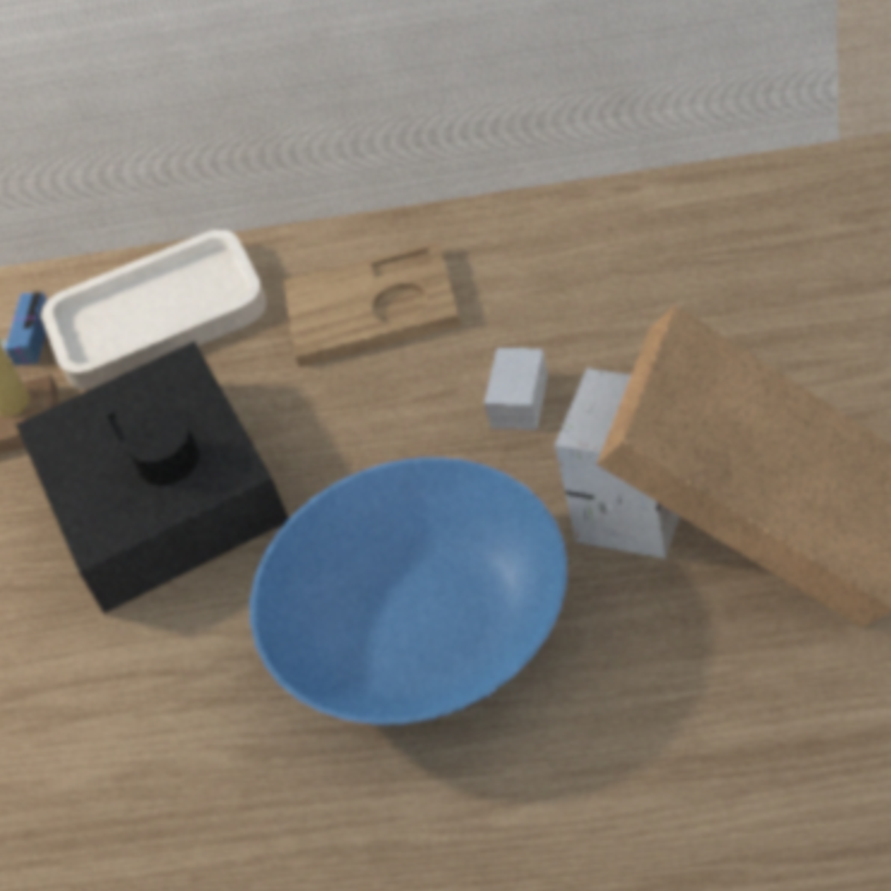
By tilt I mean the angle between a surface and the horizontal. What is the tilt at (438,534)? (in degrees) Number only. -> 33
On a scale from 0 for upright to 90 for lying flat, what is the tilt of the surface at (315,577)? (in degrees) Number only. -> 49
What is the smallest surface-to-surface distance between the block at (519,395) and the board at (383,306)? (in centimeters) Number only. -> 6
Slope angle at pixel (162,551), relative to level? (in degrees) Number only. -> 90
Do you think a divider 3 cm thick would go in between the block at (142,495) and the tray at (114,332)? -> yes
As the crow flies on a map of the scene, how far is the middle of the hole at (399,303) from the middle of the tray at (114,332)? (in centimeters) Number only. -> 18
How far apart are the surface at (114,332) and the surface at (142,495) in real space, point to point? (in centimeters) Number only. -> 20
